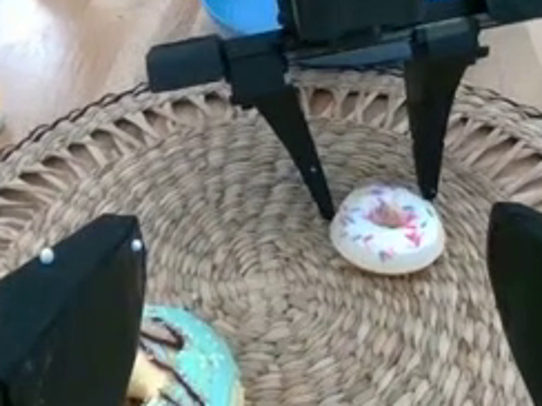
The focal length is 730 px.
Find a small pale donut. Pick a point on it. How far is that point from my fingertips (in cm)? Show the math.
Where the fingertips would meet: pixel (325, 239), depth ≈ 10.9 cm
Small pale donut: pixel (387, 227), depth ≈ 30.2 cm
Ahead = object depth − fingertip depth = 30.2 − 10.9 = 19.3 cm
Right of the fingertips ≈ 4.5 cm
Down from the fingertips ≈ 2.8 cm
Total distance = √(ahead² + right² + down²) = √(19.3² + 4.5² + 2.8²) = 20.0 cm
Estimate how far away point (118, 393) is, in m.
0.089
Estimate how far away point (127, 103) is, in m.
0.434
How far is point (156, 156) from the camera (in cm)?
38.6
